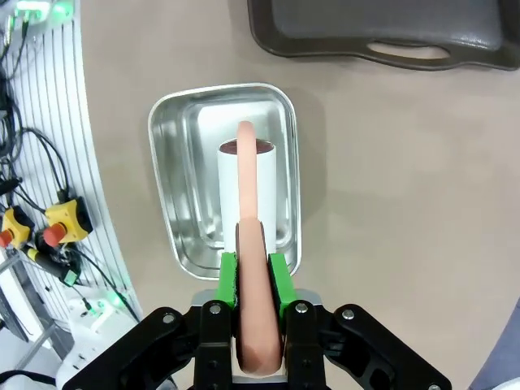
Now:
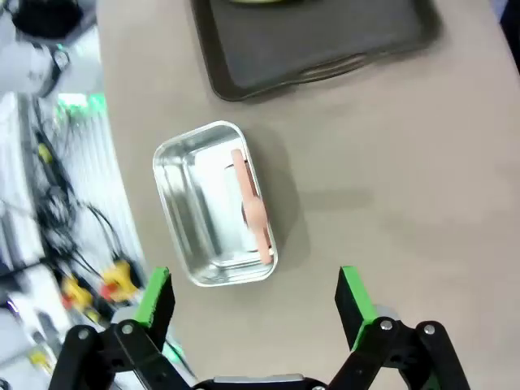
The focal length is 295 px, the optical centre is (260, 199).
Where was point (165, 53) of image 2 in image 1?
out of view
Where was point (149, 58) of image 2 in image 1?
out of view
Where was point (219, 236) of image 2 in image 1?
[216, 212]
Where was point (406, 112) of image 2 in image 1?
[466, 128]
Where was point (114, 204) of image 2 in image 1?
[66, 132]
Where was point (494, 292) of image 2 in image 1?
[474, 307]
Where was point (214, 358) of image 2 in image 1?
hidden
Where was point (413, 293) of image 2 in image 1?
[409, 298]
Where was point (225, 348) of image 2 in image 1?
hidden
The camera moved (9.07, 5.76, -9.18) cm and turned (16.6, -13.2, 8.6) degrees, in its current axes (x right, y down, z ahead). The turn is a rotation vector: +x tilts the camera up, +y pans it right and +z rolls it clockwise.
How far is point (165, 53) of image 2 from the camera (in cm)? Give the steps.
Same point in image 1: out of view, so can't triangulate
Estimated depth ≈ 38.8 cm
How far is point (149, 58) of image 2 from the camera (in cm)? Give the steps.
Same point in image 1: out of view, so can't triangulate
Estimated depth ≈ 39.8 cm
